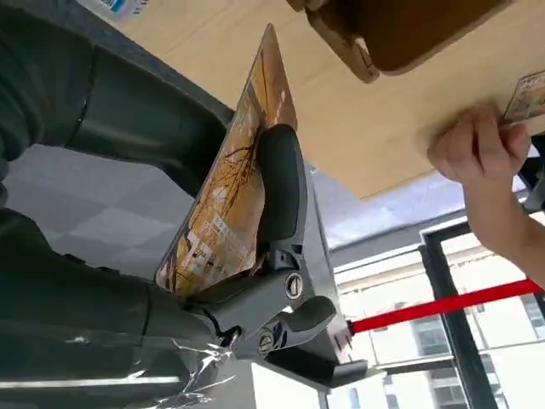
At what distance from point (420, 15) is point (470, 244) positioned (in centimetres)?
330.1

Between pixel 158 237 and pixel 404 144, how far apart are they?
2146 mm

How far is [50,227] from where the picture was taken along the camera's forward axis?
1.995 metres

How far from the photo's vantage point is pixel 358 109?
359mm

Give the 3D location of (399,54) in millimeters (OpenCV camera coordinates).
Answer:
(40, -47, 117)

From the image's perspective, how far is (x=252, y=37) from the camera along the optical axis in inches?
10.26

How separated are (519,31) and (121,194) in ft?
5.839

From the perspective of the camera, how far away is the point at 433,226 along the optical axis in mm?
2947

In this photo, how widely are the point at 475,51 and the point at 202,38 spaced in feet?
0.746

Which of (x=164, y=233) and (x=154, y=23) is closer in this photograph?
(x=154, y=23)

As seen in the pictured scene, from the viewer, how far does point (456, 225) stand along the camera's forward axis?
9.965 feet

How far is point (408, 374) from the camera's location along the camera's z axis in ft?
9.579

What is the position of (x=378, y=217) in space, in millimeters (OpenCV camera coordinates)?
(755, 95, 2647)

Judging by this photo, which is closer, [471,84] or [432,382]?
[471,84]

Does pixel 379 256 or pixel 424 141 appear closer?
pixel 424 141

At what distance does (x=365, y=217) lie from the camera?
260.4 cm

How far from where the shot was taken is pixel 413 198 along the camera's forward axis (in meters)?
2.447

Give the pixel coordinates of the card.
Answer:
[230,205]
